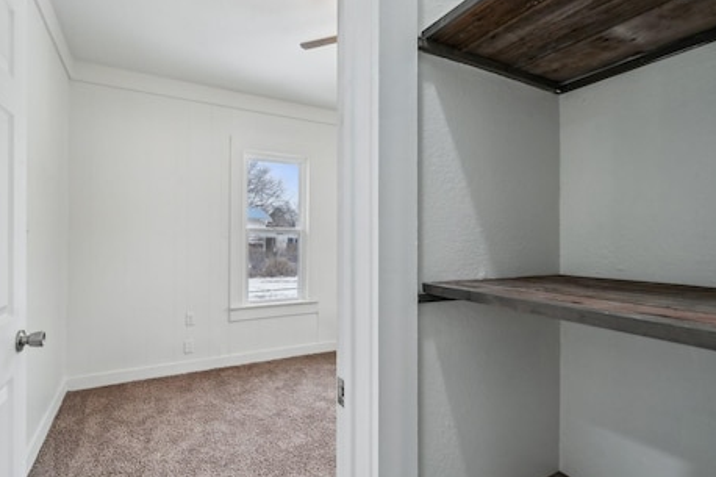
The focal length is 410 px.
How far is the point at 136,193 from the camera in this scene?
320 cm

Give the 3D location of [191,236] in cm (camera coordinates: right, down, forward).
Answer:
(-148, -2, 345)

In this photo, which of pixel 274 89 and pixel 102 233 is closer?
pixel 102 233

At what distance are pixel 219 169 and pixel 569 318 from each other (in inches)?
136

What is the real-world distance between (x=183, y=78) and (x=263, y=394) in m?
2.69

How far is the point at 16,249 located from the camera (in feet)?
3.60

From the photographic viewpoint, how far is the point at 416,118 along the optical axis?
0.80 metres

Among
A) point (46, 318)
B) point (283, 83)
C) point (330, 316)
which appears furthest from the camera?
point (330, 316)

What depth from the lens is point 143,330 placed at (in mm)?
3245

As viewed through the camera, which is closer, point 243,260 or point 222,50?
point 222,50

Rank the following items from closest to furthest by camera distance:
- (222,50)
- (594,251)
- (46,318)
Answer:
(594,251), (46,318), (222,50)

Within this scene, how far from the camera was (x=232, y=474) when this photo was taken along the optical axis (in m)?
2.04

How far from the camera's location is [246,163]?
3.73 meters

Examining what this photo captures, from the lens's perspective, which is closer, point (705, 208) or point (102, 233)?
point (705, 208)

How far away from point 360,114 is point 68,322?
324cm

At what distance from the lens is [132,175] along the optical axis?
3175 mm

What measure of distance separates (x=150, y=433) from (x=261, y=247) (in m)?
1.88

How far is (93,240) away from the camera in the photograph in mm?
3032

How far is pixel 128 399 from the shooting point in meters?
2.86

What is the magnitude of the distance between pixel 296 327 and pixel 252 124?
2050mm

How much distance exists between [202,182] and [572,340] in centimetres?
321

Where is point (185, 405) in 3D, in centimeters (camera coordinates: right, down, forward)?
(-124, 118, 280)

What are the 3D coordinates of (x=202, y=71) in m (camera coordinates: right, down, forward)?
(-1.29, -1.38, 3.17)
